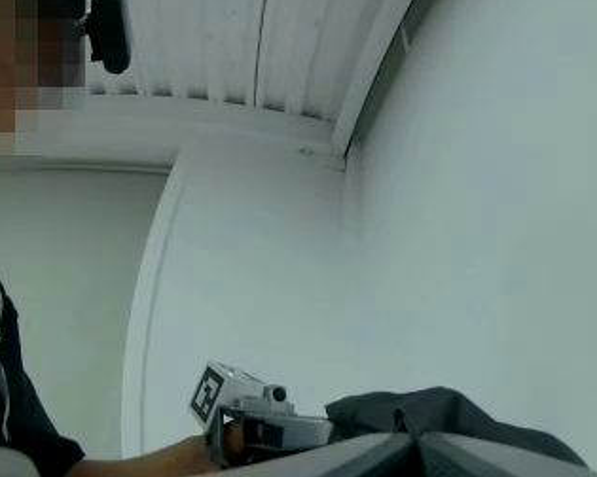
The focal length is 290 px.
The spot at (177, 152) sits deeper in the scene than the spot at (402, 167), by 84 centimetres.
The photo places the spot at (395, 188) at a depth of 109 centimetres.
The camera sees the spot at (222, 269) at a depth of 155 centimetres.
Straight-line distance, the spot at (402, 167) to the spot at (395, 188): 9 centimetres.
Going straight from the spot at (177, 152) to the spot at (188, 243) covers 65 centimetres.
